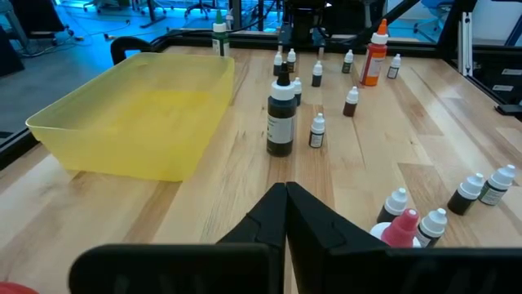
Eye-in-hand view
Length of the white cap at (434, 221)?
~25 millimeters
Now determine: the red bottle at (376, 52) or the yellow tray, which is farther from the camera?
The red bottle
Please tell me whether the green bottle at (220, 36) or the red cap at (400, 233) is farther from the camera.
The green bottle
